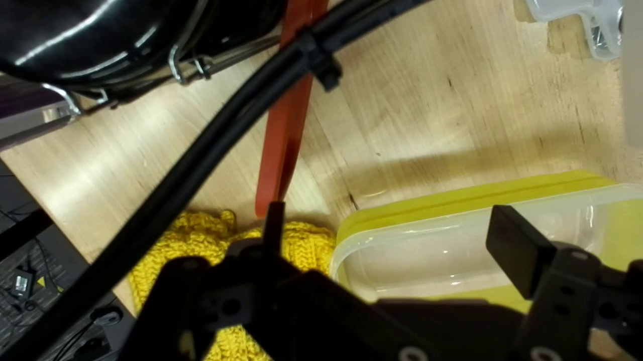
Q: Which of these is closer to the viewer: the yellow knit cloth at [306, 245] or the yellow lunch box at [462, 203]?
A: Going with the yellow lunch box.
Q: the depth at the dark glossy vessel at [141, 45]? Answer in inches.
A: Looks like 4 inches.
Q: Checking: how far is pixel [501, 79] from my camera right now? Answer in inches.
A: The depth is 11 inches.
